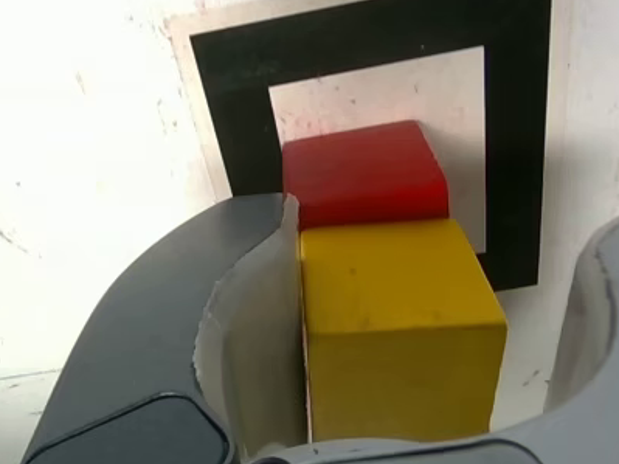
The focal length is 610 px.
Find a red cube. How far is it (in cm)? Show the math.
Position in the image: (362, 176)
Opposite edges: (284, 186), (441, 167)
Size in the image = √((441 - 284)² + (186 - 167)²) = 158 px
Actual size ≈ 4.1 cm
Depth = focal length · actual size / size in the image = 610 · 4.1 / 158 = 15.8 cm
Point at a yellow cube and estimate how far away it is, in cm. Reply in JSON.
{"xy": [397, 326], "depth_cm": 11.9}
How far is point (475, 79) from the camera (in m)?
0.173
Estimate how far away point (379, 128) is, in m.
0.178
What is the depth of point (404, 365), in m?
0.122
